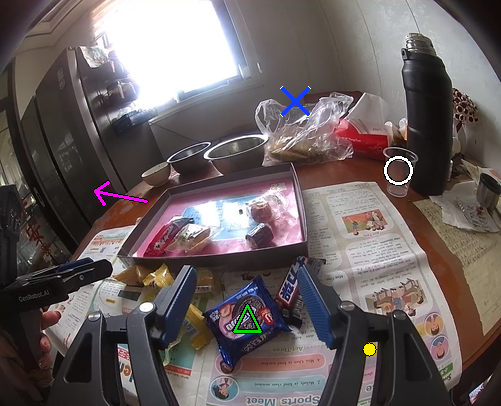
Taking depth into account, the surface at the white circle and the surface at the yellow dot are two hundred sixty-six millimetres apart.
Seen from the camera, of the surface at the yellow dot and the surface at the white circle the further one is the surface at the white circle.
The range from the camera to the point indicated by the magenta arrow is eight hundred eighty-six millimetres.
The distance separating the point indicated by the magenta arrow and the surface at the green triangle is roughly one thousand two hundred six millimetres.
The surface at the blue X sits one thousand one hundred seventy-four millimetres from the camera.
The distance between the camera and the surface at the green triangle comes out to one hundred sixty-two millimetres.
